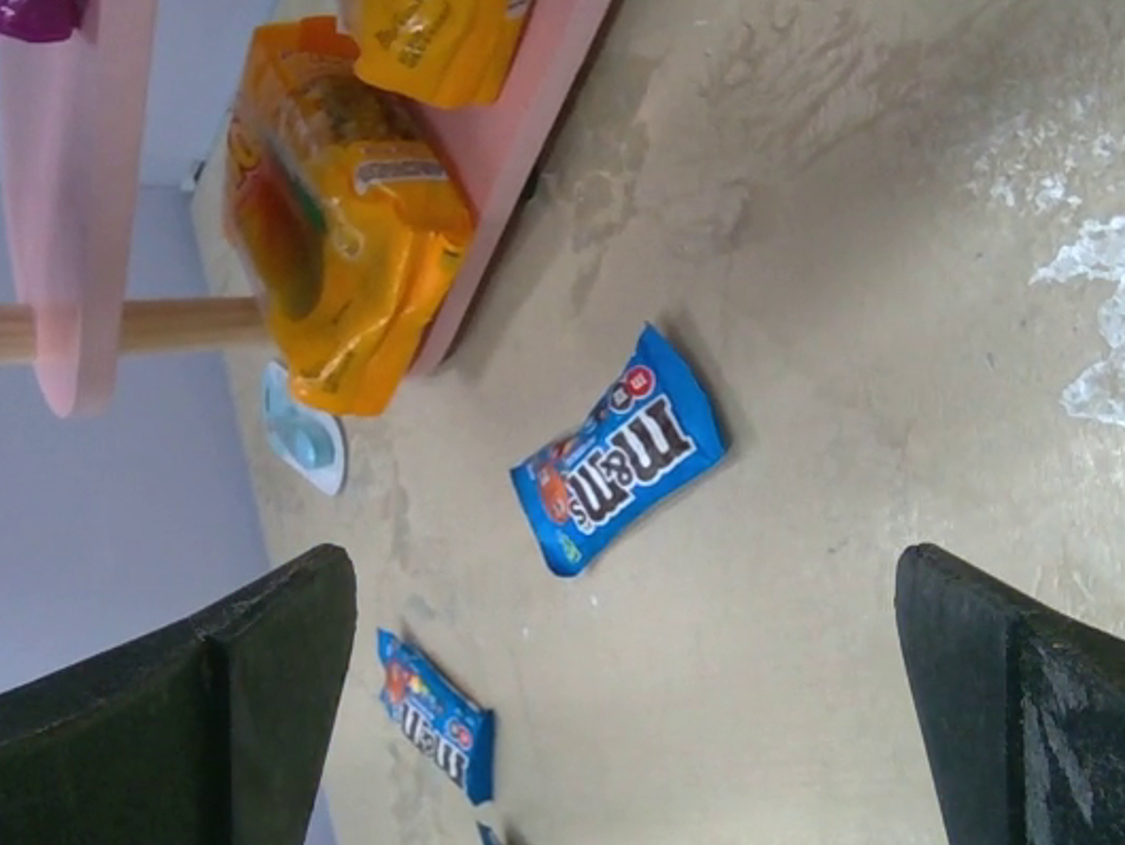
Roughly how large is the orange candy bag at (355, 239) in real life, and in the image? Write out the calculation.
Physical size ≈ 17.7 cm
Edge pixels: (269, 26), (407, 367)
Size in pixels = √((407 - 269)² + (367 - 26)²) = 368 px
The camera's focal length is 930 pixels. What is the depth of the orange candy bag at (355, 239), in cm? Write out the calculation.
Depth = focal length × physical size / size in pixels = 930 × 17.7 / 368 = 44.7 cm
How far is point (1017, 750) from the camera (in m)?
0.103
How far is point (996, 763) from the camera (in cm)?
10.9
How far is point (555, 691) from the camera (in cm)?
49.4
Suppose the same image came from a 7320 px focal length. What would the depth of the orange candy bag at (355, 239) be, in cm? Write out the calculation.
Depth = focal length × physical size / size in pixels = 7320 × 17.7 / 368 = 352.1 cm
